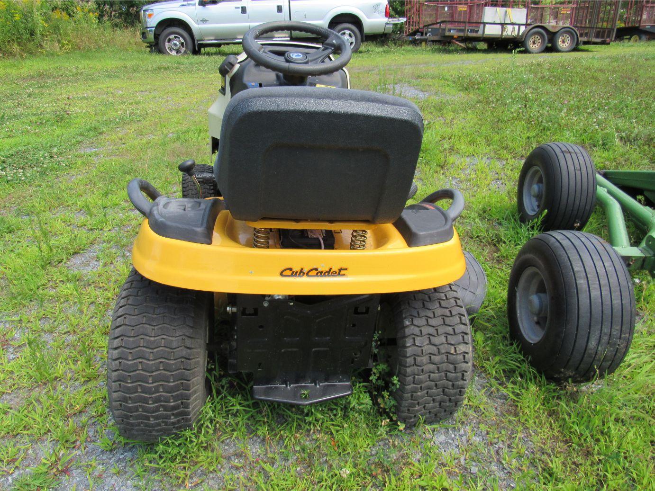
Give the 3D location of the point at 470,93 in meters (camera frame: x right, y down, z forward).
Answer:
(1.96, -2.08, 6.67)

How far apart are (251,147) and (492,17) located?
12976 millimetres

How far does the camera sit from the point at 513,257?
325 centimetres

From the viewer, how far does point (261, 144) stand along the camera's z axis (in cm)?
137

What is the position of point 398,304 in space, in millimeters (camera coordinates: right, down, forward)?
(284, 236, 1937)

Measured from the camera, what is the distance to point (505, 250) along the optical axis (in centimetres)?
330

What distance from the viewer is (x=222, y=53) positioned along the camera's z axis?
1250cm

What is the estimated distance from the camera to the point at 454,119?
18.3 ft

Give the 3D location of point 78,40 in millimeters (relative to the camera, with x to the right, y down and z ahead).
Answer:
(-6567, -5423, 12820)

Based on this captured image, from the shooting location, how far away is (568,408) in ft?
6.88

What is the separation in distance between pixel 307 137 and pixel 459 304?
984 millimetres

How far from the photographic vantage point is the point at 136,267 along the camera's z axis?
1725 mm

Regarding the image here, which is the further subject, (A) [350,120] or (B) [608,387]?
(B) [608,387]

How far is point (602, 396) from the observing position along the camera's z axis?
2.11 meters

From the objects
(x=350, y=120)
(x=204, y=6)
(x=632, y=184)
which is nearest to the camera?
(x=350, y=120)

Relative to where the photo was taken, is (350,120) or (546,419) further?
(546,419)

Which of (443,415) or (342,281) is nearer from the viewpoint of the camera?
(342,281)

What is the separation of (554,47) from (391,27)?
467 cm

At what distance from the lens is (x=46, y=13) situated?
12.6 metres

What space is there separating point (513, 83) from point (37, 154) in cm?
608

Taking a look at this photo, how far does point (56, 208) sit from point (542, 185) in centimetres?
378

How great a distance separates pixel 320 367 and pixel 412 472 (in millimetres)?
528

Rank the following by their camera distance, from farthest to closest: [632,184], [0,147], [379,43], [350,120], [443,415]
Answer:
[379,43]
[0,147]
[632,184]
[443,415]
[350,120]
